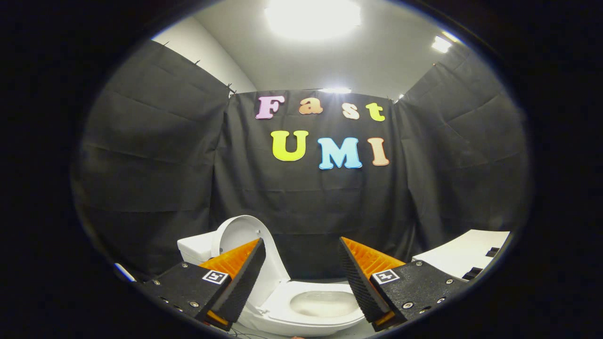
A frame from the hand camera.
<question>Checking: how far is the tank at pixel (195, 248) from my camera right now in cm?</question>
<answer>27.9</answer>
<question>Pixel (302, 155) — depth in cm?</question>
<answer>122.4</answer>
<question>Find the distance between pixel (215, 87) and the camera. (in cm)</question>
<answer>112.8</answer>
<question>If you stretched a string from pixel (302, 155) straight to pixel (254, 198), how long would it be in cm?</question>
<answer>54.3</answer>
